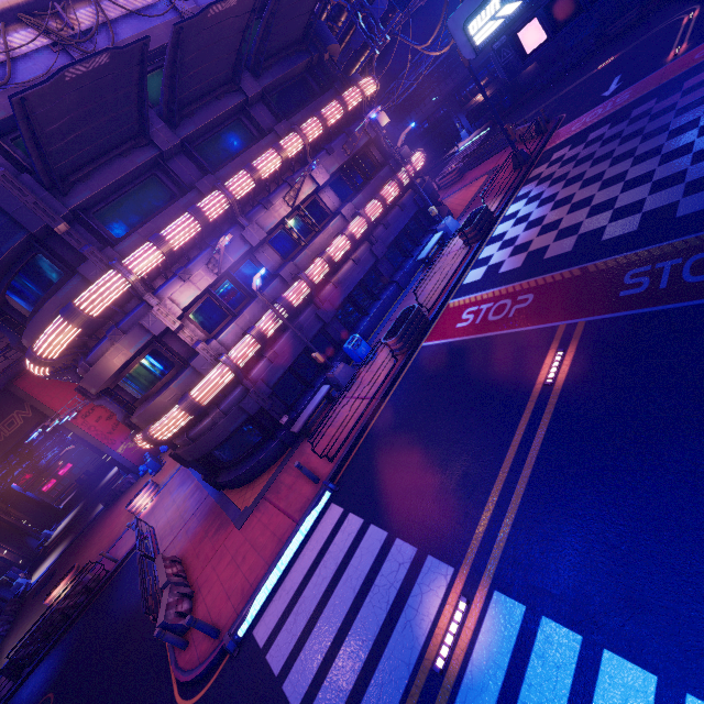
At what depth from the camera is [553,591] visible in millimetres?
5605

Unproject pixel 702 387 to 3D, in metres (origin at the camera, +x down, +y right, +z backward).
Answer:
(0.63, 6.21, -6.24)

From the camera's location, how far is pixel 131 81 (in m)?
10.8

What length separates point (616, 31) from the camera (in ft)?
94.7

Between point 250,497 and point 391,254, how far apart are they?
578 inches

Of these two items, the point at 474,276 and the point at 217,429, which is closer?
the point at 217,429

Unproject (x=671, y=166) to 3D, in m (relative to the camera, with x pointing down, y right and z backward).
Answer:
(-6.05, 10.43, -11.48)

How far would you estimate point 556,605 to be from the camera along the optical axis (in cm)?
546

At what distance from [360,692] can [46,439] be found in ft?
133

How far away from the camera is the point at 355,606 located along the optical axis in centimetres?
782

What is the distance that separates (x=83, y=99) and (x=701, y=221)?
1686 cm

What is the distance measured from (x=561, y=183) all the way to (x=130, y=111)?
58.2 feet

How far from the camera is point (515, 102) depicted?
38.6 meters

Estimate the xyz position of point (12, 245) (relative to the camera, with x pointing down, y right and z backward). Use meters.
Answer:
(-3.37, -10.76, -11.16)

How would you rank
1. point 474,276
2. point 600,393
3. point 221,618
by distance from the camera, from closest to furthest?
point 600,393 → point 221,618 → point 474,276

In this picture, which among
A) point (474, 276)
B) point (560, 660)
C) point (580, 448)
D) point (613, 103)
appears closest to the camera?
point (560, 660)

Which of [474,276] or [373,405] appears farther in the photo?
[474,276]

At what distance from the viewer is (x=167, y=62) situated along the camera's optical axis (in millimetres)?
11359

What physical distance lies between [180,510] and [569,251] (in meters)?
21.6

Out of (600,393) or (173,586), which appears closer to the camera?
(600,393)

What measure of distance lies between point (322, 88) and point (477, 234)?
11.4 m

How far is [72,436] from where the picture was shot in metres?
31.5

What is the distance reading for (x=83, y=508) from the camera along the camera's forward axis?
41.1 metres
